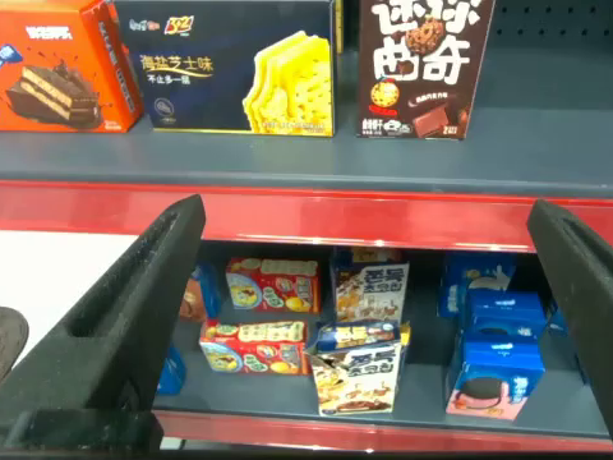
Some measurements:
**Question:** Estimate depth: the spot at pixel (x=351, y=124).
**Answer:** 36.2 centimetres.

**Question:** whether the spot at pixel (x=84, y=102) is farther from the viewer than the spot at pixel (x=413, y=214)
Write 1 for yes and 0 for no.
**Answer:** 1

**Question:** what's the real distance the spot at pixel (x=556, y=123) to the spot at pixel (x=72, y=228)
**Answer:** 41.0 centimetres.

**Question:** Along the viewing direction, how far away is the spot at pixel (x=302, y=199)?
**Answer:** 30.2 centimetres.

